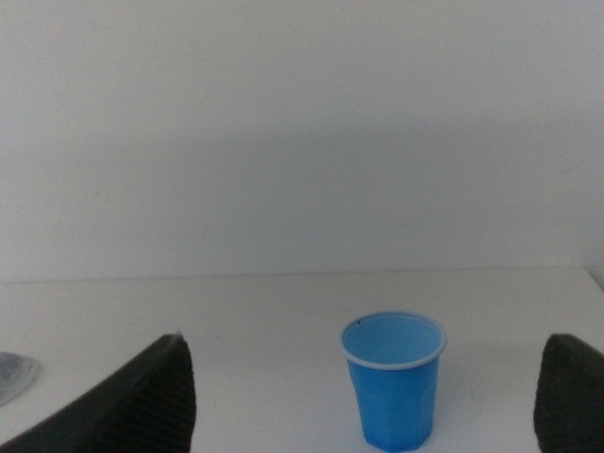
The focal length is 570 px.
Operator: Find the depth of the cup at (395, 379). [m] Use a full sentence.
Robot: From where the picture was taken, the cup at (395, 379) is about 0.347 m away.
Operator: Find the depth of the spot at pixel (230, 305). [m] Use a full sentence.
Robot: From where the picture was taken, the spot at pixel (230, 305) is about 0.620 m away.
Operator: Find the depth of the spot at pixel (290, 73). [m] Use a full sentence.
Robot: From where the picture was taken, the spot at pixel (290, 73) is about 0.596 m away.
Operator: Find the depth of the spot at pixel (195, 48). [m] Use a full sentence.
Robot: From where the picture was taken, the spot at pixel (195, 48) is about 0.598 m away.
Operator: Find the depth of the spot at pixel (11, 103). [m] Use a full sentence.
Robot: From where the picture was taken, the spot at pixel (11, 103) is about 0.643 m away.
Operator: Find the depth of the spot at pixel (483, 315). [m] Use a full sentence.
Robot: From where the picture was taken, the spot at pixel (483, 315) is about 0.547 m away.
